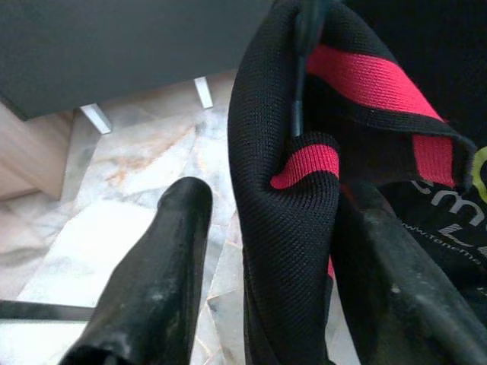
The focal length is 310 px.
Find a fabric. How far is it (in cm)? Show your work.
Location: (373, 125)
Opposite edges: (233, 186), (467, 172)
Span in the image = sqrt((467 - 233)^2 + (186 - 172)^2) = 234 px
Actual span ≈ 5.5 cm
Depth = focal length * actual span / span in the image = 310 * 5.5 / 234 = 7.3 cm
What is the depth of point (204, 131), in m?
1.04
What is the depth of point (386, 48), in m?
0.08
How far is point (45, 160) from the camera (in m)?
0.92
